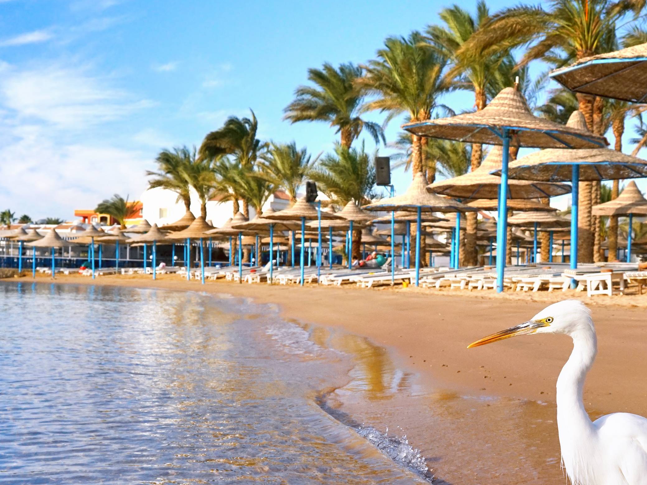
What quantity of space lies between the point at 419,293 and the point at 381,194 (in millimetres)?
29144

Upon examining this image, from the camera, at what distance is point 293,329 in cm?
1608

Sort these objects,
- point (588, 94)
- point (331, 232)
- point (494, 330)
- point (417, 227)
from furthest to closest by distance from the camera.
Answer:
point (331, 232), point (417, 227), point (588, 94), point (494, 330)

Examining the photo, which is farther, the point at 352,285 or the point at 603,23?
the point at 352,285

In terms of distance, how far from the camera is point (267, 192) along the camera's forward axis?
5341 cm

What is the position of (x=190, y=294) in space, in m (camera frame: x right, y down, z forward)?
(-5.55, 2.28, 34.44)

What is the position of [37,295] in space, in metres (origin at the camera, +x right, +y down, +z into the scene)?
(-11.92, 2.32, 34.92)

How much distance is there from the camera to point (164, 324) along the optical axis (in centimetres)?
1806

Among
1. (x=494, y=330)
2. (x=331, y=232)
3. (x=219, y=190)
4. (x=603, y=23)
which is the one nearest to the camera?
(x=494, y=330)

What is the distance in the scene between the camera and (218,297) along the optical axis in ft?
102

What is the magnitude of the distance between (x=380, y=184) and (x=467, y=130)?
19303mm

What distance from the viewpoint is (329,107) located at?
39940mm

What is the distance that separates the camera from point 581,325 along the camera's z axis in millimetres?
3384

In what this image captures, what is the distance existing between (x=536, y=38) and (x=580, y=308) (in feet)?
79.6

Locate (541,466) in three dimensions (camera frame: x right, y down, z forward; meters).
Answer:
(1.39, 1.43, 4.83)

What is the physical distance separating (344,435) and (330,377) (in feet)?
10.3

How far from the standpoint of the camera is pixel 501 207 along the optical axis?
19787 millimetres

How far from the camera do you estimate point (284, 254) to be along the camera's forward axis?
2711 inches

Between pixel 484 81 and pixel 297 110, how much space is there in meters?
12.9

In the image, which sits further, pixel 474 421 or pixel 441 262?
pixel 441 262

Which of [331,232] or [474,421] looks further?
[331,232]

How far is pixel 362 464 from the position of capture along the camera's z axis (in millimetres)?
5118

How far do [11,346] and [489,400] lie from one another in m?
9.02
